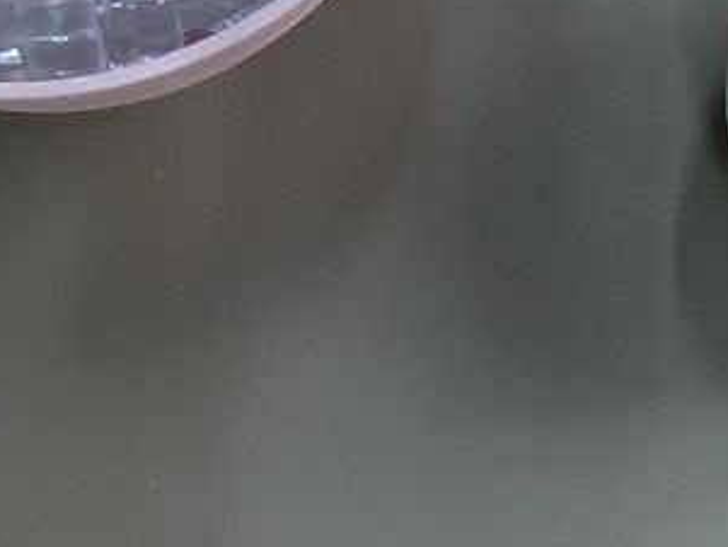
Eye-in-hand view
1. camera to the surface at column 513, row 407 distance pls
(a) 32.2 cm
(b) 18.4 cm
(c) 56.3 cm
(a)
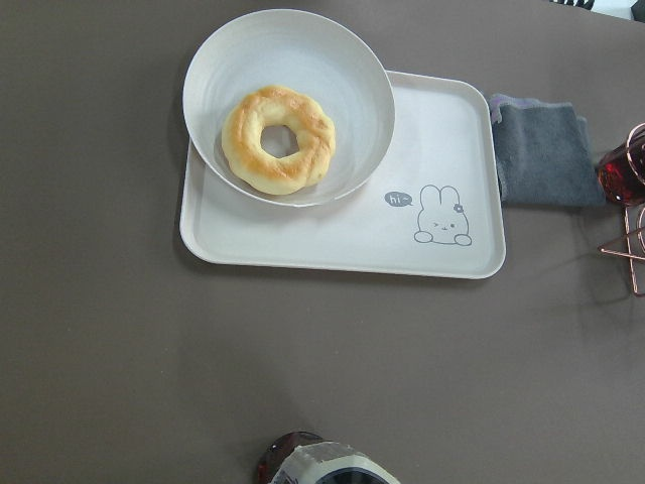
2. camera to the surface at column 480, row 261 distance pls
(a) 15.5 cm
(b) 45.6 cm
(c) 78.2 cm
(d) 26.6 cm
(b)
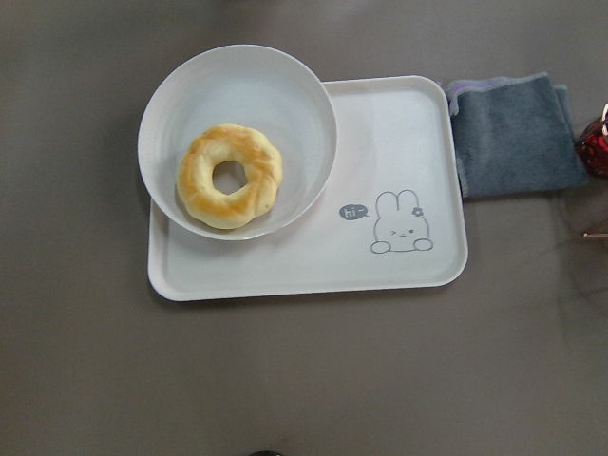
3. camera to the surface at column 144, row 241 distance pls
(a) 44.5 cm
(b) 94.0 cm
(a)
